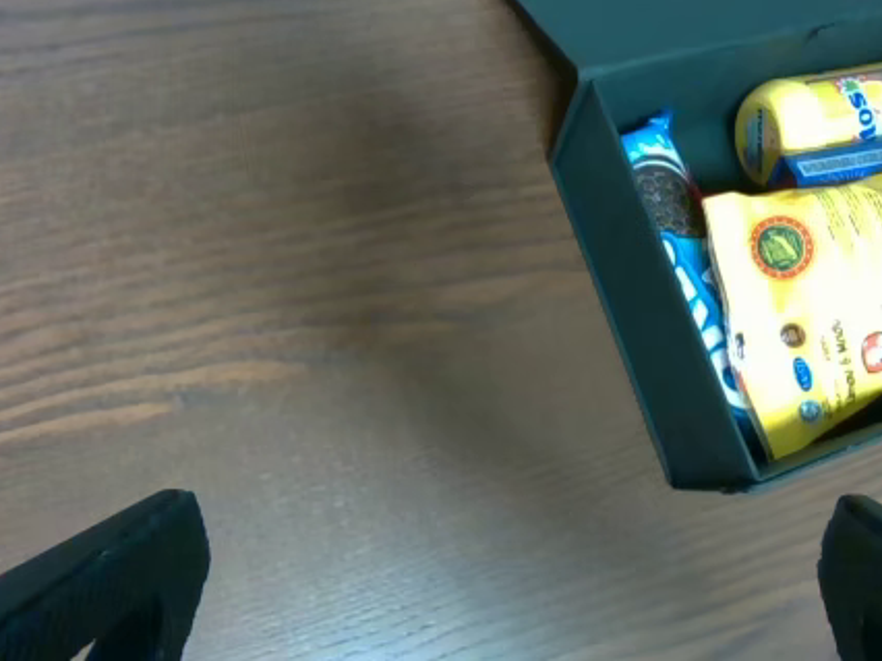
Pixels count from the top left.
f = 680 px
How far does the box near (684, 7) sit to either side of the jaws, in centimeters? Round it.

right 9

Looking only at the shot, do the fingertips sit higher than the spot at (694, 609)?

yes

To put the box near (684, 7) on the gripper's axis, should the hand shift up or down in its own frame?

up

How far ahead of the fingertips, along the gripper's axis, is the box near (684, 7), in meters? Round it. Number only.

0.28

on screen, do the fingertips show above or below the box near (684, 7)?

below

